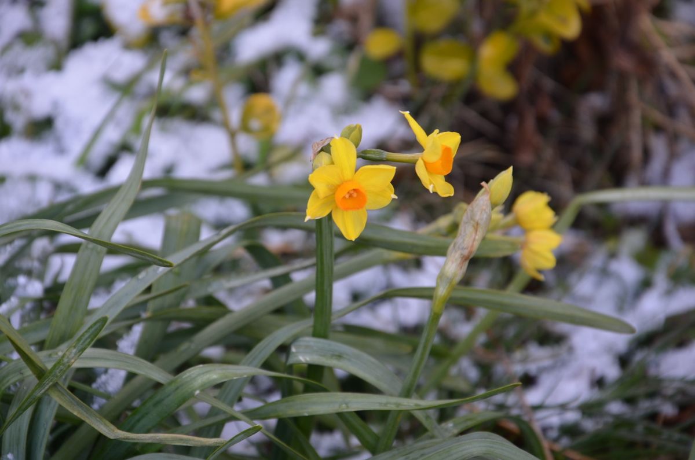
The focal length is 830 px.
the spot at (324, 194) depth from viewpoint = 0.342 m
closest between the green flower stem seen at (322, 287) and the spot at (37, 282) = The green flower stem seen at (322, 287)
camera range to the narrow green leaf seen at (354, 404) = 0.366 m
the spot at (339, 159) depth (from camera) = 0.342 m
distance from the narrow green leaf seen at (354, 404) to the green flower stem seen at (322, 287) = 0.055 m
